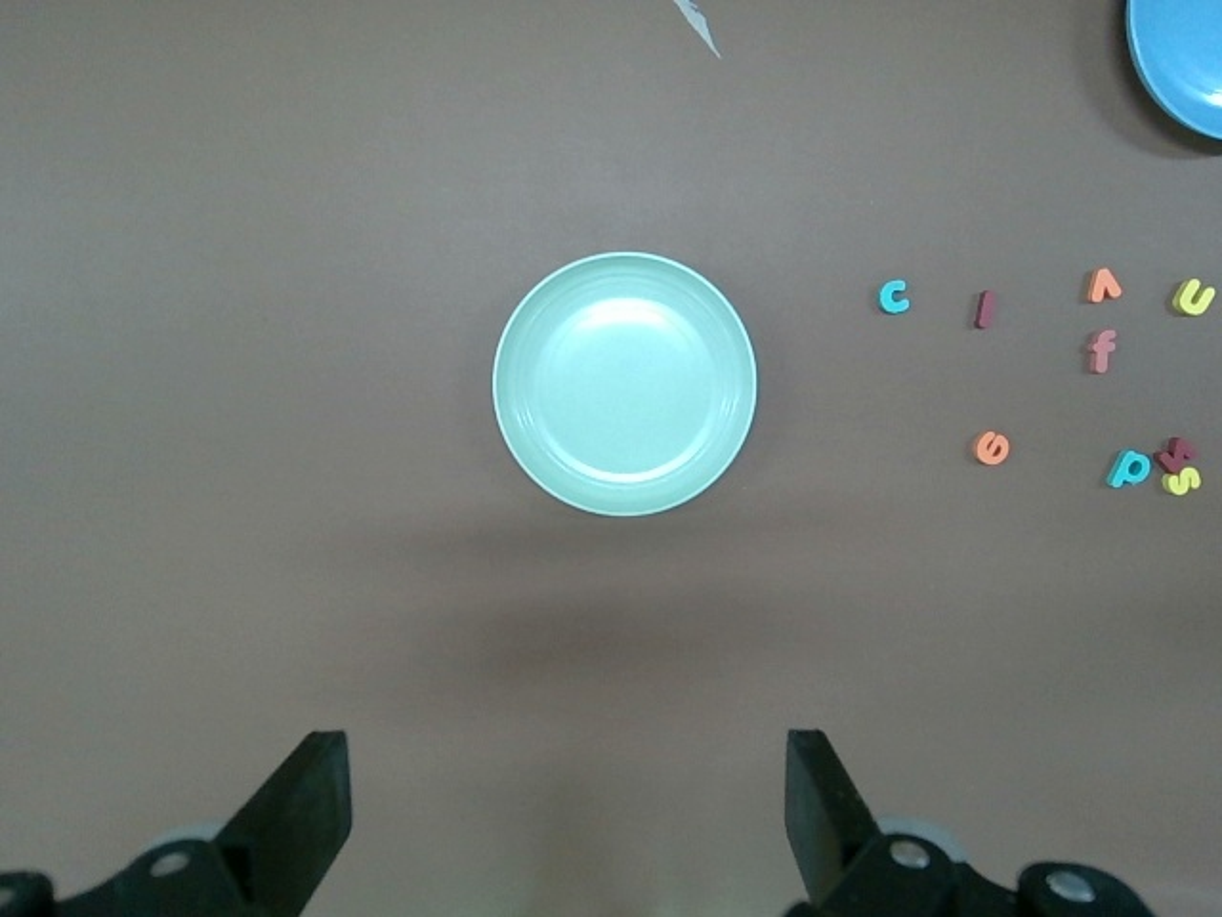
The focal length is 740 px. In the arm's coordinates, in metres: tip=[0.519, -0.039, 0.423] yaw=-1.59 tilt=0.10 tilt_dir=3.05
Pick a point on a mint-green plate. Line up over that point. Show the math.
Mint-green plate: pixel (625, 362)
Where the gripper would land: (607, 443)
Error right in the picture ≈ 0.015 m
Error up in the picture ≈ 0.062 m
Picture right, in the arm's axes = (cos(yaw), sin(yaw)) = (cos(-1.59), sin(-1.59)) = (-0.019, -1.000)
Picture up, in the arm's axes = (-sin(yaw), cos(yaw)) = (1.000, -0.019)
Move = error right × picture right + error up × picture up = 0.015 × (-0.019, -1.000) + 0.062 × (1.000, -0.019) = (0.062, -0.016) m
New position = tip + move = (0.519, -0.039) + (0.062, -0.016) = (0.581, -0.055) m
Length of the move = √(0.062² + (-0.016)²) = 0.064 m
Lined up before the move (within 0.02 m)? 0.064 ≥ 0.02, so no
